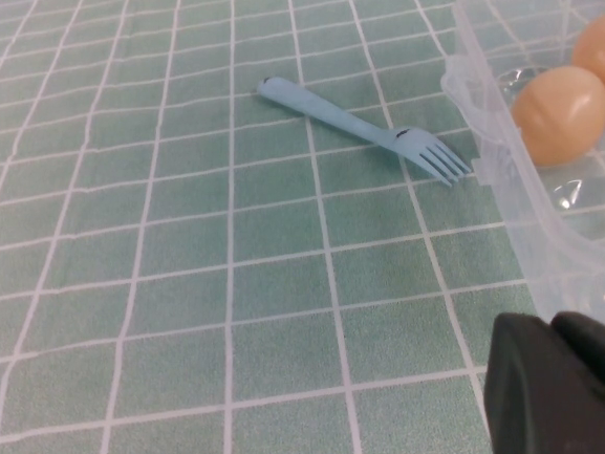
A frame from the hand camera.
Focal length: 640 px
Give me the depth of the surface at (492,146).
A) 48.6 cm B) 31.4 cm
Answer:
B
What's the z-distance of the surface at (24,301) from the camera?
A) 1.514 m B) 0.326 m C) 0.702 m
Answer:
B
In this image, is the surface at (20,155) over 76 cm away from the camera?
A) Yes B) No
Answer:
B
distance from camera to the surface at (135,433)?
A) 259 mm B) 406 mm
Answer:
A
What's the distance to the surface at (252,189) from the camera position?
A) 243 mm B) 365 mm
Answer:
B
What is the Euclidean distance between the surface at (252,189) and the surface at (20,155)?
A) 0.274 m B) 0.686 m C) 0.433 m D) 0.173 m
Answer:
D
